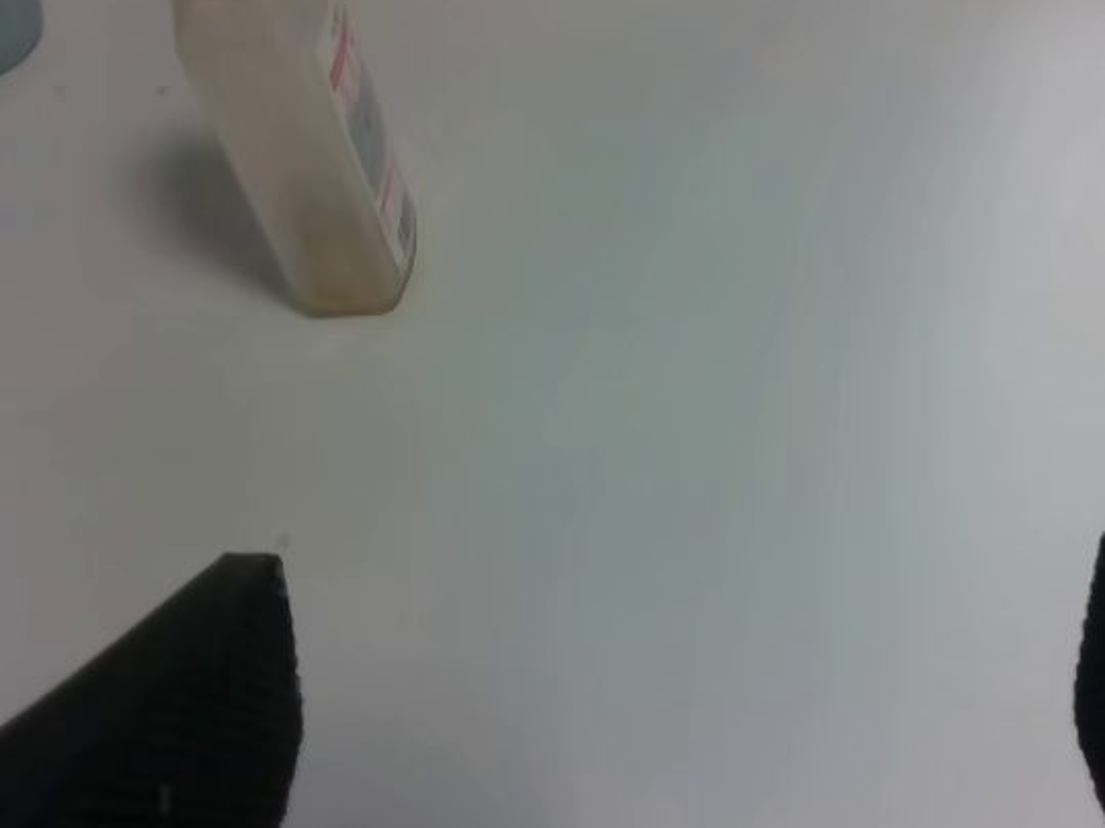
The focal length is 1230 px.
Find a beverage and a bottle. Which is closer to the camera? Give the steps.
Beverage: pixel (351, 279), depth ≈ 39.9 cm
Bottle: pixel (290, 123), depth ≈ 34.5 cm
Depths: 34.5 < 39.9
Answer: bottle
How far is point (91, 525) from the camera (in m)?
0.370
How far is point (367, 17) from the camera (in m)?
0.510
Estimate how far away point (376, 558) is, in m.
0.358
